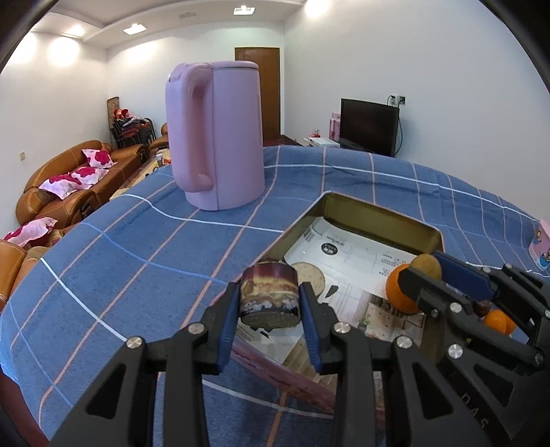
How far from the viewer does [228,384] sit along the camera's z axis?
0.377 ft

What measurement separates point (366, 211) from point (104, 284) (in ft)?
1.015

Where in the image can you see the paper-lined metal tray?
(385, 215)

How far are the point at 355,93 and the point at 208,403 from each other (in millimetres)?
2410

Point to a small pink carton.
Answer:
(539, 244)

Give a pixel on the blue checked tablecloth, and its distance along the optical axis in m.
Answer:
[137,248], 0.226 m

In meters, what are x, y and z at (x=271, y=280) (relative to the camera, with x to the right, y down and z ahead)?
(0.001, 0.024, 0.107)

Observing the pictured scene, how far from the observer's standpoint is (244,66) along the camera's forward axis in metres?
0.207

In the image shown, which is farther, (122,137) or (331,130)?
(122,137)

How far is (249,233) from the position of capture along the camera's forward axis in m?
0.253

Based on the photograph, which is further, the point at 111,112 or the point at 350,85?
the point at 111,112

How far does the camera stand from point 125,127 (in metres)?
2.681

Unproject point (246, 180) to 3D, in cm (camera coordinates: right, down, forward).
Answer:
(-3.3, -8.1, 30.4)

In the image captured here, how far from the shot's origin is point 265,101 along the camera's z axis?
140.34 inches

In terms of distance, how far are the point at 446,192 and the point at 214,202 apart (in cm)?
41.5

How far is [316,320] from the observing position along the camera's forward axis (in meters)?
0.083

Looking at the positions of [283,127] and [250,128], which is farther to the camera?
[283,127]

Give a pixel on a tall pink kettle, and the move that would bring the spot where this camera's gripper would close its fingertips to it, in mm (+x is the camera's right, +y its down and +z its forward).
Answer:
(216, 134), offset (-67, -163, 110)

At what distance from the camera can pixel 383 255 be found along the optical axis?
21.5 cm

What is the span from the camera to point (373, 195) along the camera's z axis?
1.049 ft

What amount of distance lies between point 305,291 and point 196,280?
12.6 centimetres
